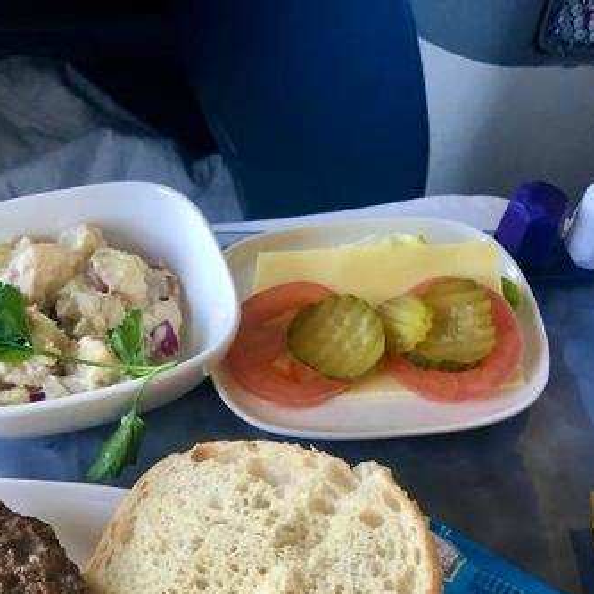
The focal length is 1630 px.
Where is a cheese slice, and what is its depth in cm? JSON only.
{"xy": [380, 279], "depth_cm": 58.4}
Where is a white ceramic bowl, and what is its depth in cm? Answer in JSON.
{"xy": [49, 214], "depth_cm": 59.1}
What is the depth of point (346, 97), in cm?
68.0
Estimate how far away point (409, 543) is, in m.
0.487
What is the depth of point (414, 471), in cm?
56.2
